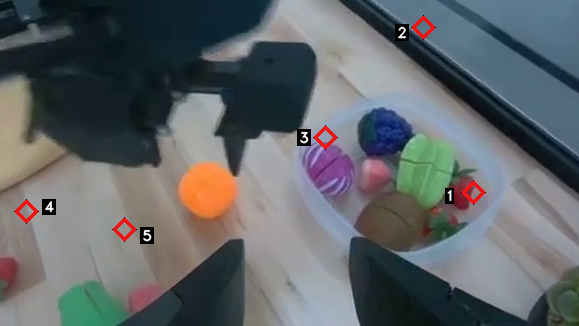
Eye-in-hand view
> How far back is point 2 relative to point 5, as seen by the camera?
1684mm
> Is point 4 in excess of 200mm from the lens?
yep
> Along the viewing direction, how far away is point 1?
387mm
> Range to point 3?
404mm
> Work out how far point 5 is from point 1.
338mm
